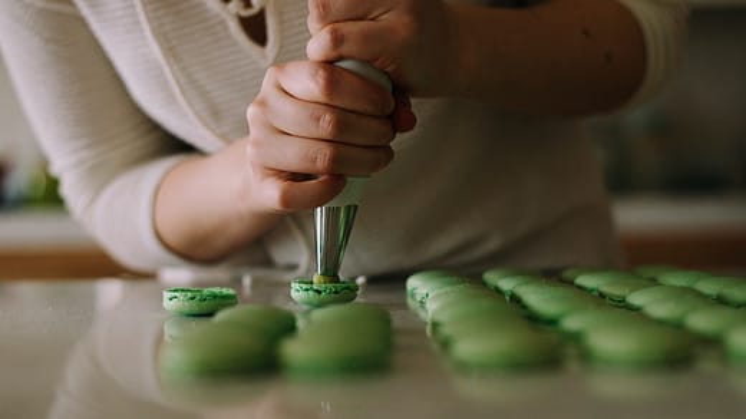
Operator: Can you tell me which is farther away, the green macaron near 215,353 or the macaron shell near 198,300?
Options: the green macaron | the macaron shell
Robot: the macaron shell
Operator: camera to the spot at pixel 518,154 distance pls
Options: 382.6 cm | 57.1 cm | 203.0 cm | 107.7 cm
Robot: 107.7 cm
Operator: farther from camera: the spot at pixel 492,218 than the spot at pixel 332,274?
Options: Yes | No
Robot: Yes
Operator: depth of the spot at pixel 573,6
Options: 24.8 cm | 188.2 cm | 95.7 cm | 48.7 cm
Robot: 95.7 cm
